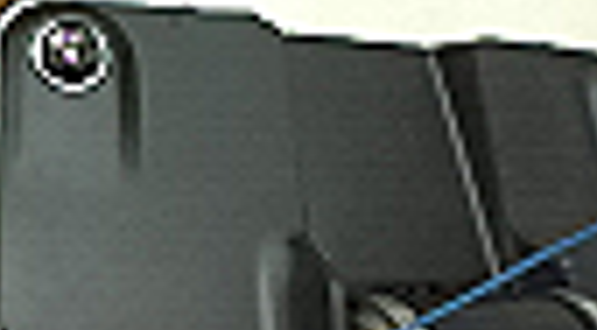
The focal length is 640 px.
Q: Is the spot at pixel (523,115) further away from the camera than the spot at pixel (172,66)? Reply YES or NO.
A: YES
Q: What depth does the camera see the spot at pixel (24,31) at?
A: 43.3 centimeters
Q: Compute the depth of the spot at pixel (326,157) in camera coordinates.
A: 54.2 centimeters
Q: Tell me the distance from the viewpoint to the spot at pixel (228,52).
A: 49.6 centimeters
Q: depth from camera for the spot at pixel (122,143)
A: 43.9 centimeters
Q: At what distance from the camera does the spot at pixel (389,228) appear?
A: 54.3 centimeters
